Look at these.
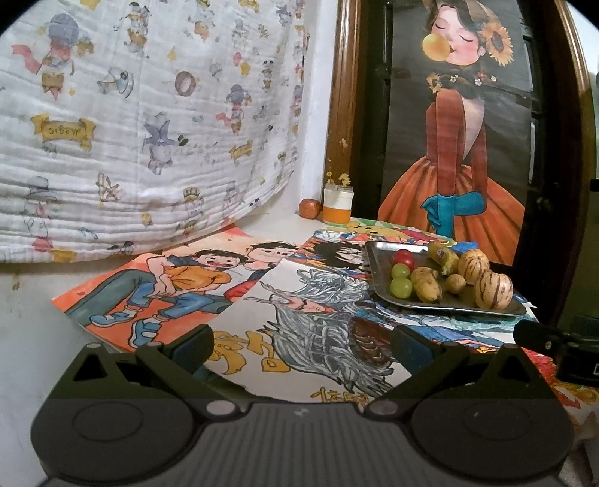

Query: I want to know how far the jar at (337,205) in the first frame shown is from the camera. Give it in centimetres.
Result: 73.9 cm or so.
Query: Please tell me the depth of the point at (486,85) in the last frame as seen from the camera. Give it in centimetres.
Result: The depth is 73.6 cm.
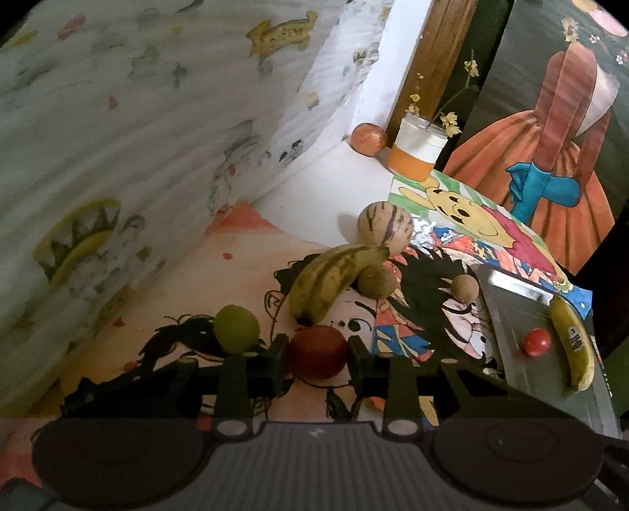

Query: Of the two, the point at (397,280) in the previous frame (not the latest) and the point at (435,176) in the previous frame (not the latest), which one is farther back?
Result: The point at (435,176) in the previous frame (not the latest), by depth.
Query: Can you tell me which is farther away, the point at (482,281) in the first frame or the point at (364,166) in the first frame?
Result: the point at (364,166) in the first frame
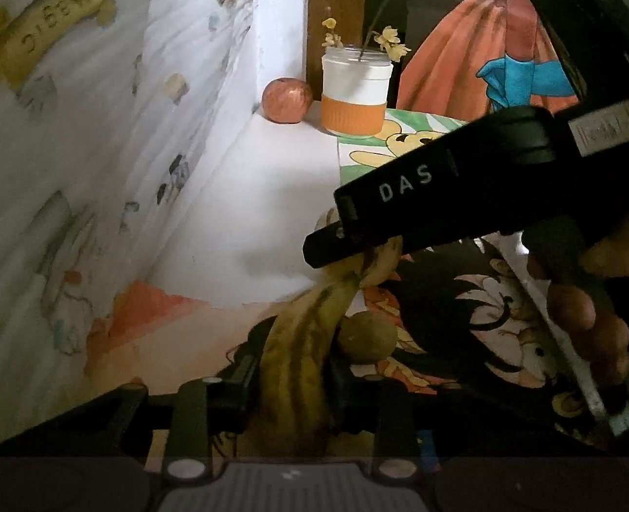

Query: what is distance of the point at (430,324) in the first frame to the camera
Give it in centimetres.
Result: Depth: 25.3 cm.
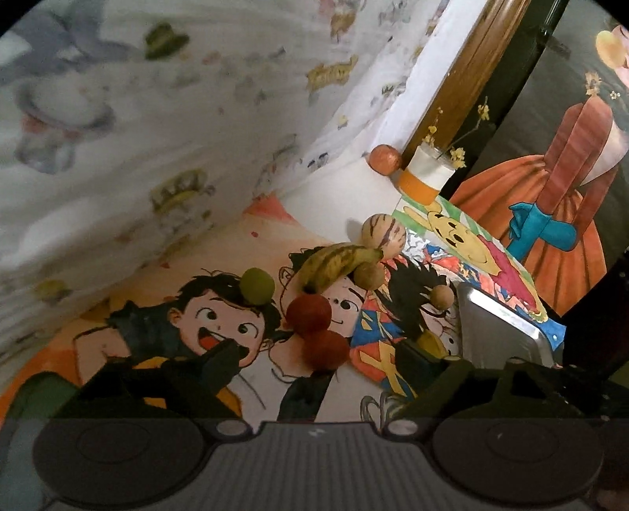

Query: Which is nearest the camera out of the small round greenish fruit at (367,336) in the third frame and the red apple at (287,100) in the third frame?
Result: Closer: the small round greenish fruit
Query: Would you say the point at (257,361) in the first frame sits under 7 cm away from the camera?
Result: no
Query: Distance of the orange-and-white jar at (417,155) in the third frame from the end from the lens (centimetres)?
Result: 42.7 cm from the camera.
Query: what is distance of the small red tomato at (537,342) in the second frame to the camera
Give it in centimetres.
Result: The small red tomato at (537,342) in the second frame sits about 21.5 cm away.
